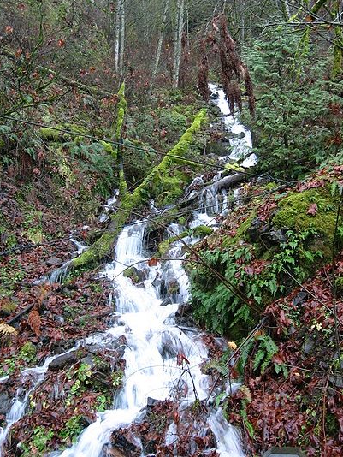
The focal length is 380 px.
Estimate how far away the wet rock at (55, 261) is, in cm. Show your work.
Opposite edges: (46, 261), (62, 261)
True span ≈ 34.9 cm
Span in pixels = 62 − 46 = 16 px
Depth = focal length × true span / span in pixels = 380 × 34.9 / 16 = 828.9 cm
